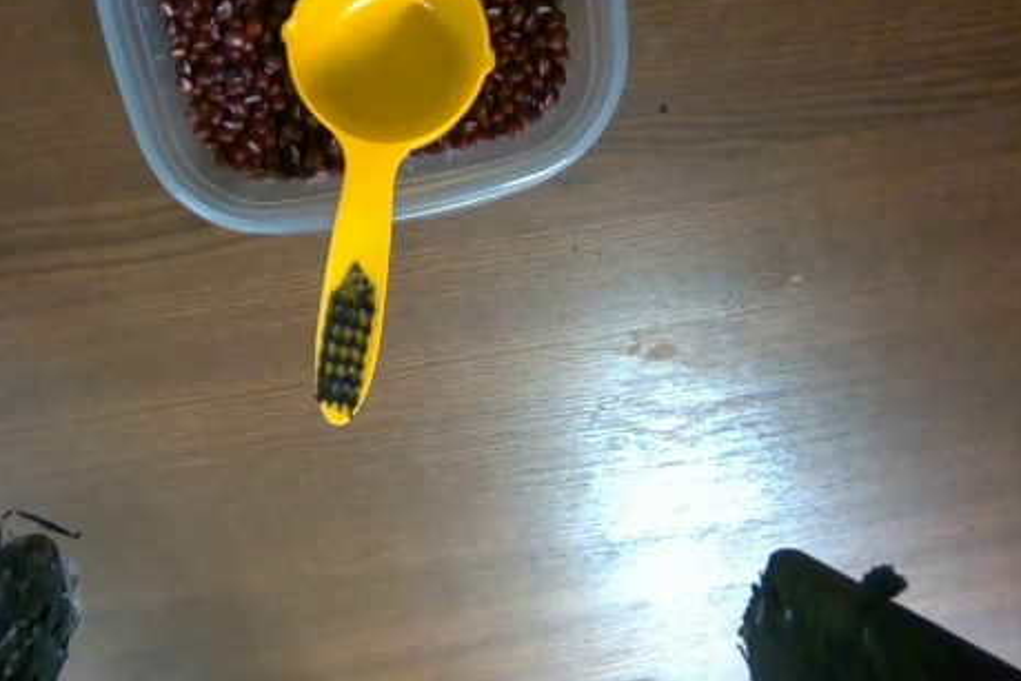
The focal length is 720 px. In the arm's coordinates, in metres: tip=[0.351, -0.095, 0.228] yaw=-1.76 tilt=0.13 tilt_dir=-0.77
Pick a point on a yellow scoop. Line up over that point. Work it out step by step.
Yellow scoop: pixel (365, 163)
Where the gripper would land: (387, 278)
Offset right in the picture ~ -0.007 m
Offset up in the picture ~ 0.036 m
Picture right, in the arm's axes = (cos(yaw), sin(yaw)) = (cos(-1.76), sin(-1.76)) = (-0.188, -0.982)
Picture up, in the arm's axes = (-sin(yaw), cos(yaw)) = (0.982, -0.188)
Move = offset right * picture right + offset up * picture up = -0.007 * (-0.188, -0.982) + 0.036 * (0.982, -0.188) = (0.037, 0.000) m
New position = tip + move = (0.351, -0.095) + (0.037, 0.000) = (0.388, -0.095) m
Distance to move = sqrt(0.037**2 + 0.000**2) = 0.037 m
Lined up before moving (within 0.02 m)? 0.037 >= 0.02, so no
